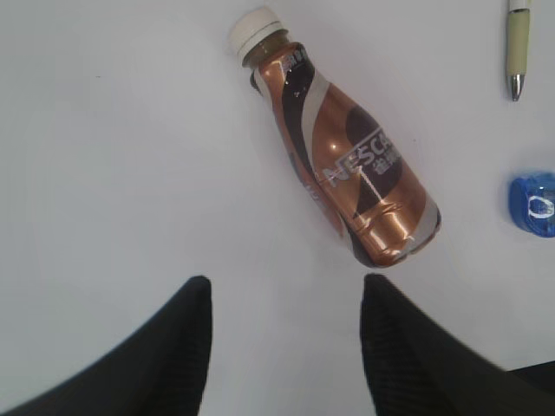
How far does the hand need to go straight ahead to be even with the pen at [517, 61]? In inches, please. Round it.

The pen at [517, 61]: 7 inches.

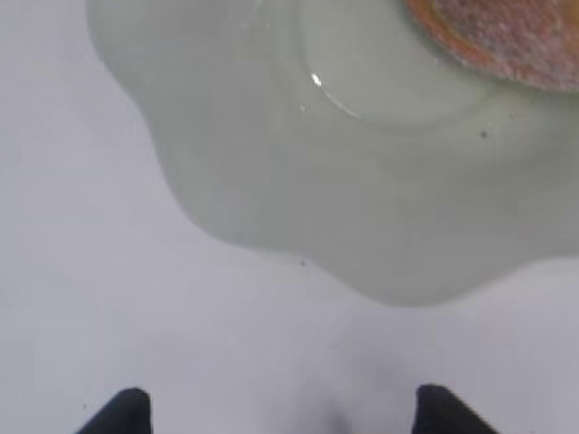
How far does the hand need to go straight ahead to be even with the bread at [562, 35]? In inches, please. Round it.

The bread at [562, 35]: 4 inches.

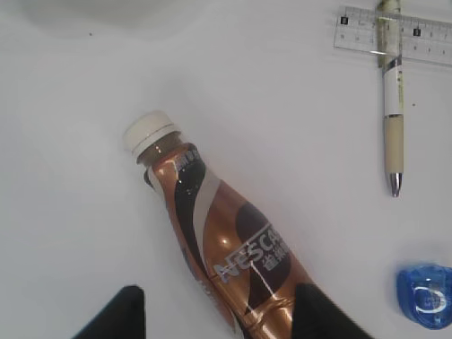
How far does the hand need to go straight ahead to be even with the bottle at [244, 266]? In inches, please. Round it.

The bottle at [244, 266]: 5 inches.

